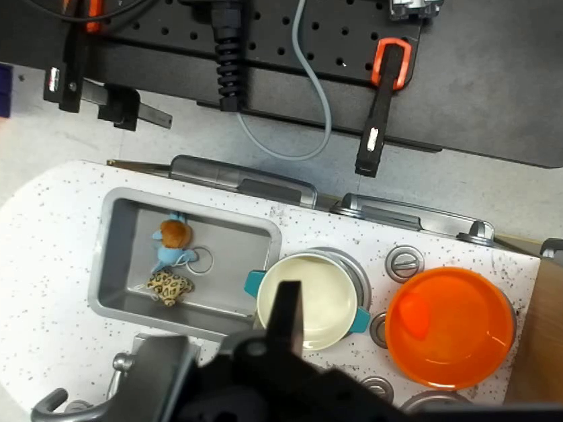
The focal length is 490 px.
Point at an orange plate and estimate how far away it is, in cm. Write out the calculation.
Position in the image: (449, 318)
Edges: (389, 306), (508, 350)
Span in pixels = √((508 − 389)² + (350 − 306)²) = 127 px
Real span ≈ 16.6 cm
Depth = focal length × real span ÷ span in pixels = 490 × 16.6 ÷ 127 = 64.0 cm
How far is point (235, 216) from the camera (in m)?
0.680
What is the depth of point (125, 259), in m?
0.739
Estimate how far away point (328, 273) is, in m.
0.667
